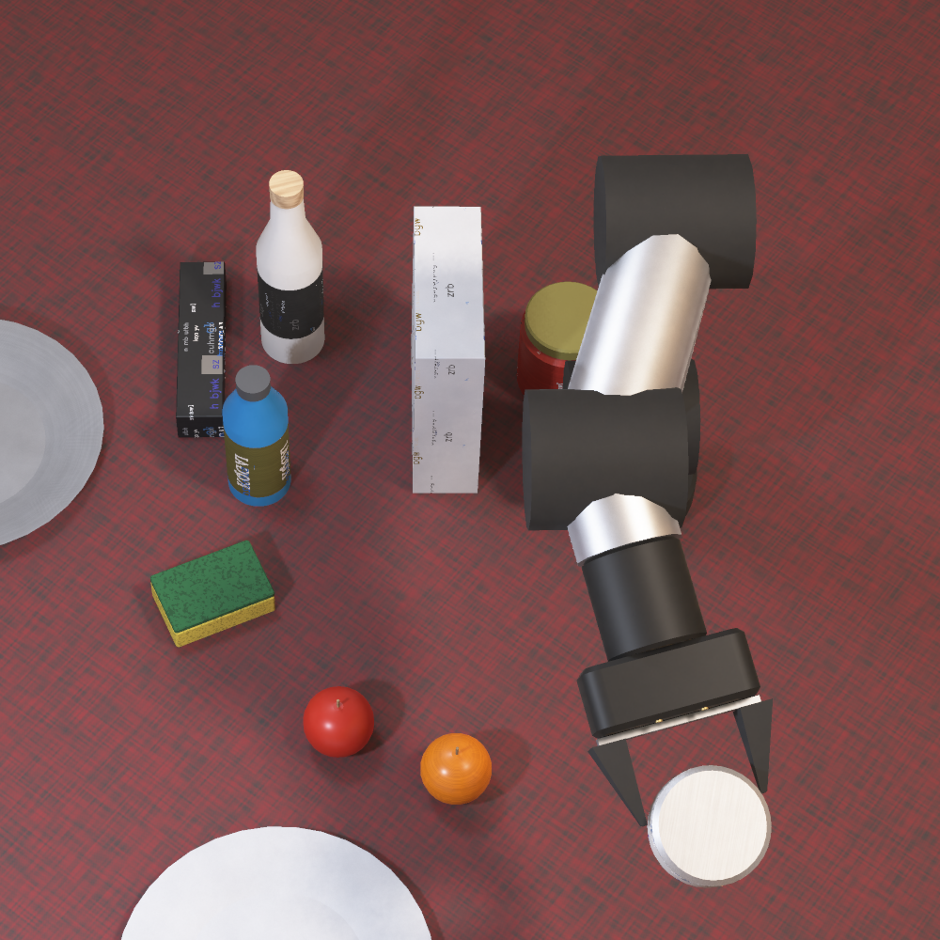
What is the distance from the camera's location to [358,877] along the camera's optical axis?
88.08 inches

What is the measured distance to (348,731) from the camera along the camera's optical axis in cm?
227.0

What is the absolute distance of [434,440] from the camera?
2388mm

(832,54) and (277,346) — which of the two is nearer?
(277,346)

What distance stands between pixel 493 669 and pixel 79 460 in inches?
16.84

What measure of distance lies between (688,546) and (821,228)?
39.7cm

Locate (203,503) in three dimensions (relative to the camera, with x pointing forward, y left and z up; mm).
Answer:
(2448, 242, -30)

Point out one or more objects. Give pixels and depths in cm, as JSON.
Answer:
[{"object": "bottle", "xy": [257, 439], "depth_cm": 235.6}, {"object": "box", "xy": [201, 350], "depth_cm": 249.8}]

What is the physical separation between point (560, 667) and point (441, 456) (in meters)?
0.218

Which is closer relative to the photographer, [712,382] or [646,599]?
[646,599]

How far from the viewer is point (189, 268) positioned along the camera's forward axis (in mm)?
2550

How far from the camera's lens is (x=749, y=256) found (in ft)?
6.575

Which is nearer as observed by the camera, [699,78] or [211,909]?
[211,909]

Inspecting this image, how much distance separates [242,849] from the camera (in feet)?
7.372

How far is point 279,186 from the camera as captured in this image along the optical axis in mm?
2356

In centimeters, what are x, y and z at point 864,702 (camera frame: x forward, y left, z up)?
(235.5, -34.5, -20.4)

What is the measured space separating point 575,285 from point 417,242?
18.8 cm

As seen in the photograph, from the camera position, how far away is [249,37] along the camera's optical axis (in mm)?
2758
